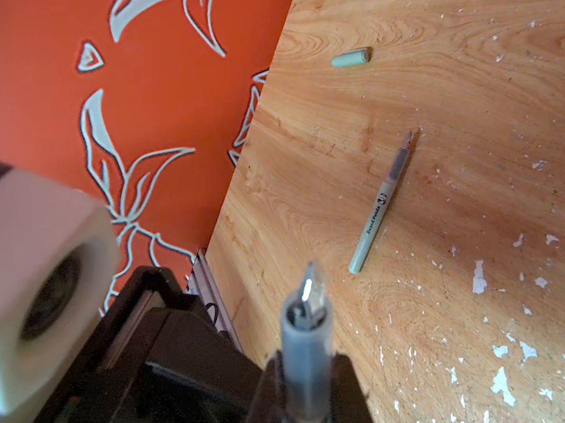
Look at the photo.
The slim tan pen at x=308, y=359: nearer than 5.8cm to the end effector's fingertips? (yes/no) yes
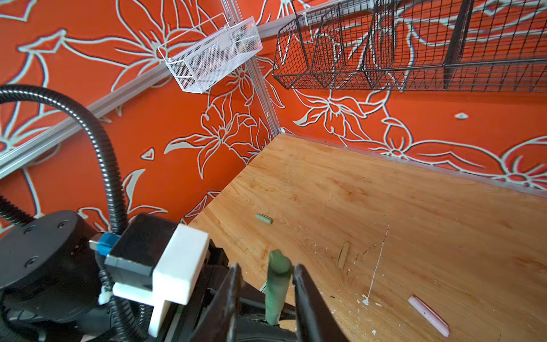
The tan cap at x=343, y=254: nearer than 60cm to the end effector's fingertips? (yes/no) yes
